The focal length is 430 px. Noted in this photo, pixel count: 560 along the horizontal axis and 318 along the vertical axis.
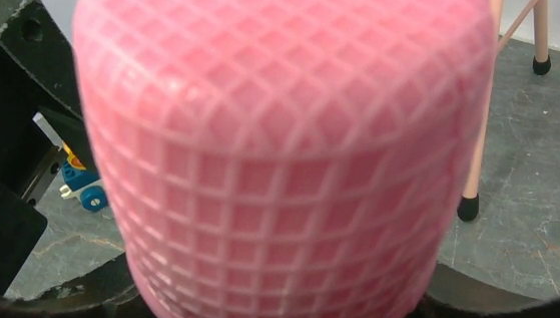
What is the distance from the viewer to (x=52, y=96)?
14.9 centimetres

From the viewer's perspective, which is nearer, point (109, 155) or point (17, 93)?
point (109, 155)

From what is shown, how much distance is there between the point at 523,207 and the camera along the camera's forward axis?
1.379 ft

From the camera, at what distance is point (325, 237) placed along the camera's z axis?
0.052 m

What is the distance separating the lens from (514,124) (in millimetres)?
491

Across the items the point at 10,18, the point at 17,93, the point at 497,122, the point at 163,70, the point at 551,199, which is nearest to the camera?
the point at 163,70

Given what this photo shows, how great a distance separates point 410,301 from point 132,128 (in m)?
0.050

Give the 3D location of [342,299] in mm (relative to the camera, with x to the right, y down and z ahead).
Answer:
(9, 20, 61)

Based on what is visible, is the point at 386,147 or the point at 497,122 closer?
the point at 386,147

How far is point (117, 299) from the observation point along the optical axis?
2.71 inches

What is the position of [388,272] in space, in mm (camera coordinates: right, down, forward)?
(15, 16, 61)

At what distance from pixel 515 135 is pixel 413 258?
1.589ft

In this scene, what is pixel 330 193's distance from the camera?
0.048 meters

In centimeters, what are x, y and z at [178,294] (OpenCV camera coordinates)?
(-1.5, 2.0, 6.5)

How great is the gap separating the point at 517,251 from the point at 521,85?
238mm

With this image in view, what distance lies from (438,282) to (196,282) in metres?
0.045

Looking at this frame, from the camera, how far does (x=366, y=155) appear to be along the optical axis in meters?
0.047

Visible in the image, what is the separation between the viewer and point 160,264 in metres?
0.062

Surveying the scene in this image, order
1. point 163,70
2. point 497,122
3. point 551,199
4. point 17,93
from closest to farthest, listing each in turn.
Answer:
1. point 163,70
2. point 17,93
3. point 551,199
4. point 497,122

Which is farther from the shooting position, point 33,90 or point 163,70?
point 33,90

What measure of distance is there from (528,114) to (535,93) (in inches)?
1.59

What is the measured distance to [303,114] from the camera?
0.145 feet

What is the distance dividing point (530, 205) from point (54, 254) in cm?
48.9
